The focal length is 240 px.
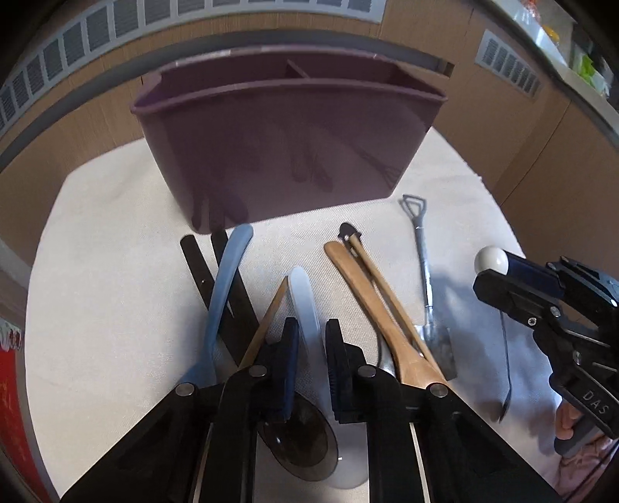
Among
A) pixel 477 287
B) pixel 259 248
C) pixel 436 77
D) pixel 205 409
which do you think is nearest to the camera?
pixel 205 409

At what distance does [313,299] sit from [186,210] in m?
0.102

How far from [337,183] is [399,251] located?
68mm

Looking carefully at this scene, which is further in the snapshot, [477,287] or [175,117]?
[477,287]

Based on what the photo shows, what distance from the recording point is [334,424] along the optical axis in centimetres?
10.8

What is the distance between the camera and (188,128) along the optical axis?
8.7 cm

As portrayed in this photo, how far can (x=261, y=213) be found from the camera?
0.538 feet

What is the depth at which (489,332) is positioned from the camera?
0.141m

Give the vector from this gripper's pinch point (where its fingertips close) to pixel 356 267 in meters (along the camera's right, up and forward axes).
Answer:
(0.030, 0.031, 0.020)

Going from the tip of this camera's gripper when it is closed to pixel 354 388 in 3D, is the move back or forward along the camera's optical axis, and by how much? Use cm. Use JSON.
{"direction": "back", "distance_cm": 5.5}

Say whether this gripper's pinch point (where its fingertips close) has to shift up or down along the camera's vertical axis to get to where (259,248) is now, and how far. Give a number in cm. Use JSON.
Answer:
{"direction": "up", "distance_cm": 4.4}

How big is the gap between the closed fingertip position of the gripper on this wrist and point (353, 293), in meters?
0.037

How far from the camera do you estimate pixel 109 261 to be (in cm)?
13.9

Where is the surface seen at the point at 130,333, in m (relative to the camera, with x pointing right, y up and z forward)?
(-0.117, -0.047, 0.118)

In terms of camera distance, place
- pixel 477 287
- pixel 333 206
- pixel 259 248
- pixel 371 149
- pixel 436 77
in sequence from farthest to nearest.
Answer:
1. pixel 436 77
2. pixel 333 206
3. pixel 259 248
4. pixel 371 149
5. pixel 477 287

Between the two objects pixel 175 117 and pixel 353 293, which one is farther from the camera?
pixel 353 293

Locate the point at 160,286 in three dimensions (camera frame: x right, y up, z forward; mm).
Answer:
(-101, -16, 137)

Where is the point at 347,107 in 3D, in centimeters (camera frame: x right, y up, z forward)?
(1.9, 8.0, 10.4)

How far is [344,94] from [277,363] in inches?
4.94

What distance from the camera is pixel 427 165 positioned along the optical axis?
22.6cm

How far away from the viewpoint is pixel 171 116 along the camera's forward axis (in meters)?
0.078

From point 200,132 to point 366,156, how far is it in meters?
0.102

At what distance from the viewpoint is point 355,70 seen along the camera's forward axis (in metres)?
0.142

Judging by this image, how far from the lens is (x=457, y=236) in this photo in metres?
0.181

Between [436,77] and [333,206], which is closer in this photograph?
[333,206]

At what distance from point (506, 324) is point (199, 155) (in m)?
0.249
